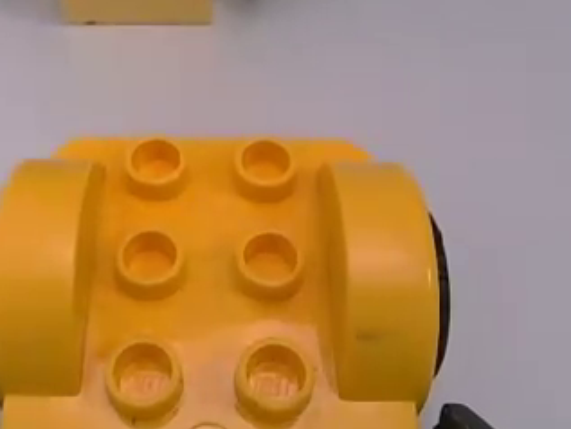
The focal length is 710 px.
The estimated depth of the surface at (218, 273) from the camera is 94 mm.
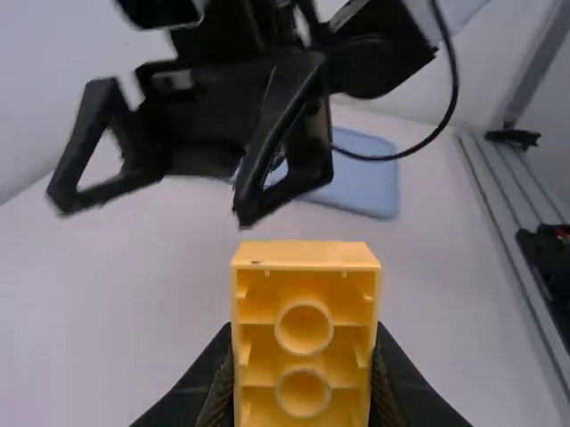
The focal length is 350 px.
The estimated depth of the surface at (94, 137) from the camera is 161 mm.
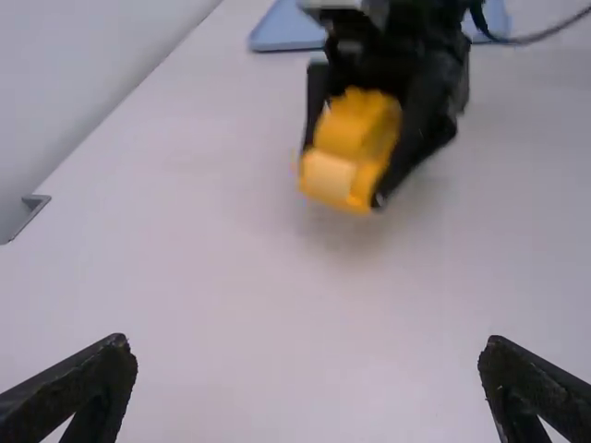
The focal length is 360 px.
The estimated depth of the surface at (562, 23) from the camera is 479 mm.
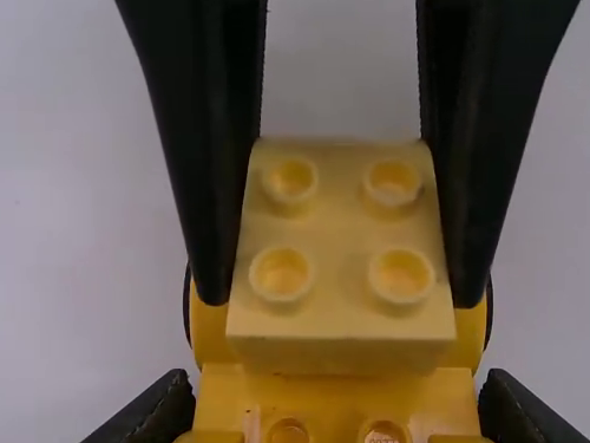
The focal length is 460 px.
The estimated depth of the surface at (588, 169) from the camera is 135 mm.
